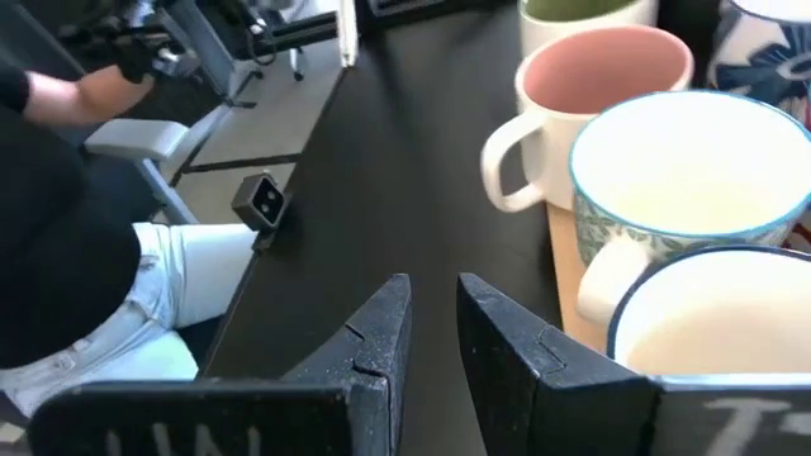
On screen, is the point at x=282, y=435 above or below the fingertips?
below
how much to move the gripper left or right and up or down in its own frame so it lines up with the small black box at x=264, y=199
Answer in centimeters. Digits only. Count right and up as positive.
[-15.8, -6.7]
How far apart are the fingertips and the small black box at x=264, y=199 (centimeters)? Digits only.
36.5
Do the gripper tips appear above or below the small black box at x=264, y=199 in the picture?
below
